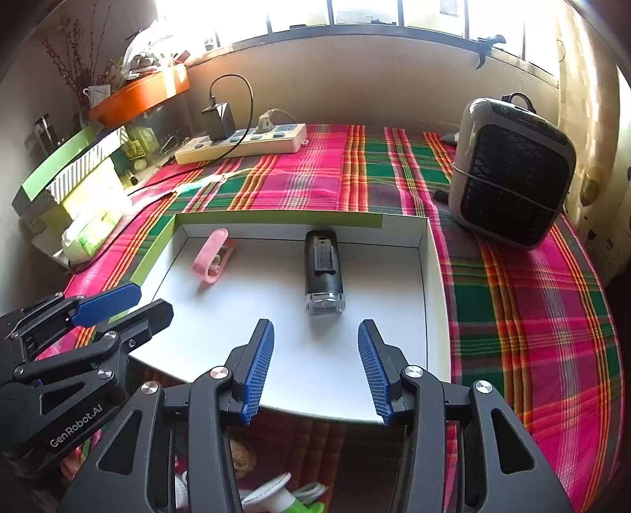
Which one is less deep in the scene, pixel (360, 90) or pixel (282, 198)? pixel (282, 198)
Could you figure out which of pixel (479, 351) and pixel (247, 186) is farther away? pixel (247, 186)
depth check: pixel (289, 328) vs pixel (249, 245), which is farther pixel (249, 245)
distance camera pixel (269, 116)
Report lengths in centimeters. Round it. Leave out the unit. 37
